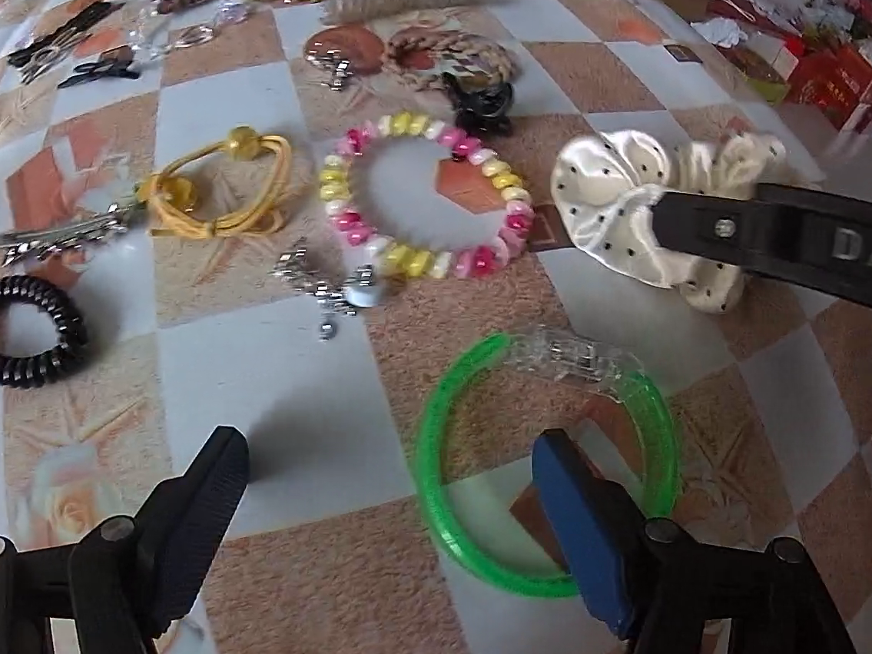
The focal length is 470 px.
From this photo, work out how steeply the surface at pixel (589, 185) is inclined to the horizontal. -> around 44 degrees
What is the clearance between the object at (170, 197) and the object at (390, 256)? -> around 11 millimeters
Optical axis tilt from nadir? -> around 27 degrees
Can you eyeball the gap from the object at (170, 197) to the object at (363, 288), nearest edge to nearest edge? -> around 11 millimeters
